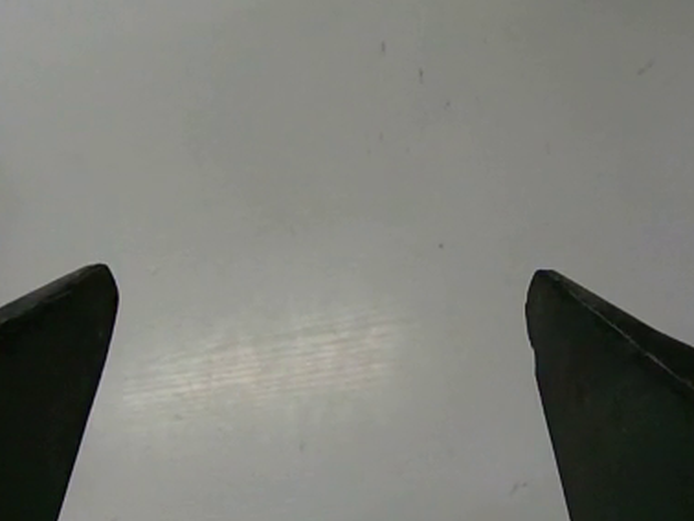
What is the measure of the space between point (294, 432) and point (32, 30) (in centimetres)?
39.9

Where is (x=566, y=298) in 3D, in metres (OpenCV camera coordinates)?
(0.038, 0.006, 0.125)

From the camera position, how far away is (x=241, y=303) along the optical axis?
50.7cm

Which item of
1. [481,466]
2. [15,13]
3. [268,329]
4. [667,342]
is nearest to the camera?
[667,342]

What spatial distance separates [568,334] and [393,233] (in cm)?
36.4

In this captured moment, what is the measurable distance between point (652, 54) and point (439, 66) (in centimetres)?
13.9

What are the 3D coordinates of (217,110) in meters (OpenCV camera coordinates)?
(-0.097, -0.112, 0.533)

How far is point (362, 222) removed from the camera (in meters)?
0.492

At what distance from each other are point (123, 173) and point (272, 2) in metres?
0.173

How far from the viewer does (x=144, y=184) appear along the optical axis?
21.28 inches

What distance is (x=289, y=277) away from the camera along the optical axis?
0.500 metres

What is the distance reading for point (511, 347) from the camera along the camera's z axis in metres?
0.456

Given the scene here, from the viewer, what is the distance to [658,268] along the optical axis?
439 millimetres

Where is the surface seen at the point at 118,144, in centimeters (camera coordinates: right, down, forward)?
(-17.7, -9.0, 55.2)

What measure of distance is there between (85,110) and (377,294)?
0.281m

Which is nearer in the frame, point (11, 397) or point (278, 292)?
point (11, 397)

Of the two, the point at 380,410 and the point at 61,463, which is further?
the point at 380,410

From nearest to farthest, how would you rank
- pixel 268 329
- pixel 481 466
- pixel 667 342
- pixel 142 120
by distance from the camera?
pixel 667 342, pixel 481 466, pixel 268 329, pixel 142 120

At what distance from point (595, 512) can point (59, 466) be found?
0.089 meters

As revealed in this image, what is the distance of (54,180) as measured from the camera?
0.562m

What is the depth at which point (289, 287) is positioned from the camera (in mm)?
499

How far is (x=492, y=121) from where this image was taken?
477 millimetres

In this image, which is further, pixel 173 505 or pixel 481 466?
pixel 173 505
